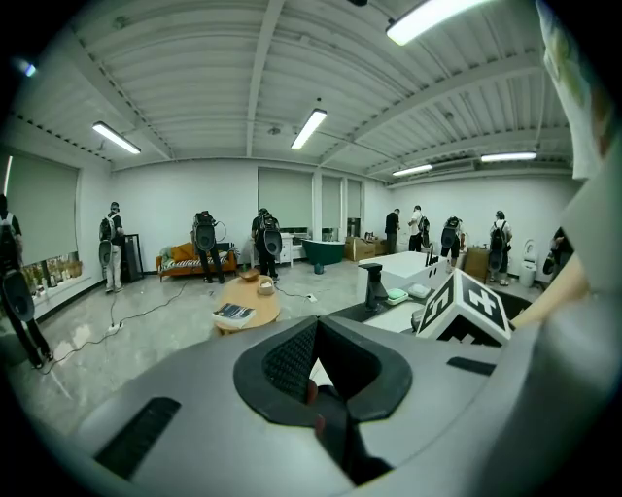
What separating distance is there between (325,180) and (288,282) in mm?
3046

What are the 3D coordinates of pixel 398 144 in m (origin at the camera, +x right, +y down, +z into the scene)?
(1.801, -2.189, 2.476)

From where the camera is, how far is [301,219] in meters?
3.921

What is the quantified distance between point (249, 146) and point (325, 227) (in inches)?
110.10

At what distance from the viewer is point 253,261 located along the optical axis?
9.763 feet

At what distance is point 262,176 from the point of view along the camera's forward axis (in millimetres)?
3300

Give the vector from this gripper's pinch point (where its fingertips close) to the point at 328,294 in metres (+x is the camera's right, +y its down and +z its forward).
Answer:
(0.202, 0.663, 2.021)

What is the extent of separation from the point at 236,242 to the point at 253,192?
48.47 inches

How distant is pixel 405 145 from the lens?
2467 millimetres

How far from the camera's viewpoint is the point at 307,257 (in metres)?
3.817

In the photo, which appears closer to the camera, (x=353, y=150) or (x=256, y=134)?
(x=256, y=134)

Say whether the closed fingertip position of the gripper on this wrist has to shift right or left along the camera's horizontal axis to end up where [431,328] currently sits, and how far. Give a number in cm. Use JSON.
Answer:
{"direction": "right", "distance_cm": 9.2}

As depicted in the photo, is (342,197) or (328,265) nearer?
(328,265)

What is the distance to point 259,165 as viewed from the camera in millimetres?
3169

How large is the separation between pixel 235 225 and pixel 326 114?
282.5 centimetres

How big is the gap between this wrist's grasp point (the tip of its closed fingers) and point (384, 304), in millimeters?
559

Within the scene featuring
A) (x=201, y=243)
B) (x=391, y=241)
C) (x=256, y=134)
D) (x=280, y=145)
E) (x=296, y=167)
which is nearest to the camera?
(x=201, y=243)

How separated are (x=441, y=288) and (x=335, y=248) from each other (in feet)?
11.565

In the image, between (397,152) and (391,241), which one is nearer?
(397,152)

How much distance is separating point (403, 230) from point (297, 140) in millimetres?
4259

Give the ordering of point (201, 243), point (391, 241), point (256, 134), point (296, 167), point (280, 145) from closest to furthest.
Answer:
point (201, 243) → point (256, 134) → point (280, 145) → point (296, 167) → point (391, 241)

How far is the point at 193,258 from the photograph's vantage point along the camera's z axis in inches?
98.10

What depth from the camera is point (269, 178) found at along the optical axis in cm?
338.1

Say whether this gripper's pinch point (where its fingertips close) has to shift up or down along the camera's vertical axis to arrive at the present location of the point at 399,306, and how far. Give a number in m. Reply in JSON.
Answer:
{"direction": "down", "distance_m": 0.194}

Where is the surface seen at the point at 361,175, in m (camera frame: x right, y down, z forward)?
(1.501, -2.300, 4.293)

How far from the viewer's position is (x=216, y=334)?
1.208 meters

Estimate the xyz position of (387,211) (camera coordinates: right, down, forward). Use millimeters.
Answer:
(2640, -1297, 4890)
